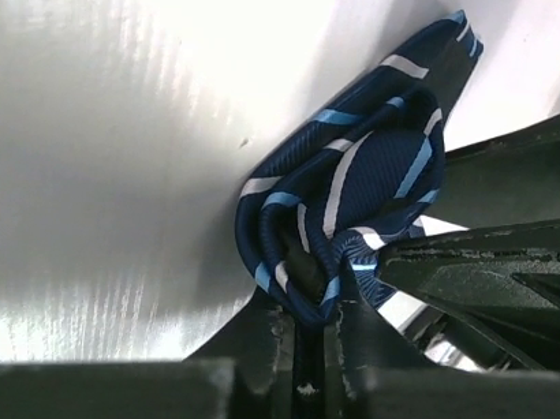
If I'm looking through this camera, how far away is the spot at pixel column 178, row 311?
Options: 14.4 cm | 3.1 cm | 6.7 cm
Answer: 14.4 cm
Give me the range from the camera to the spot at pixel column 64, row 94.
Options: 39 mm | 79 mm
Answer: 79 mm
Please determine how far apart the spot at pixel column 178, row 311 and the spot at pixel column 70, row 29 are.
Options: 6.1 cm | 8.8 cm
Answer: 8.8 cm
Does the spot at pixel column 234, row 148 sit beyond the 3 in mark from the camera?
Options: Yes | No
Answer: Yes
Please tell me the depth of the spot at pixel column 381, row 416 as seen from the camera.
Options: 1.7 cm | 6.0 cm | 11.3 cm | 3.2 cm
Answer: 3.2 cm
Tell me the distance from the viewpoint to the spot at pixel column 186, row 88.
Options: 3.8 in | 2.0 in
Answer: 3.8 in
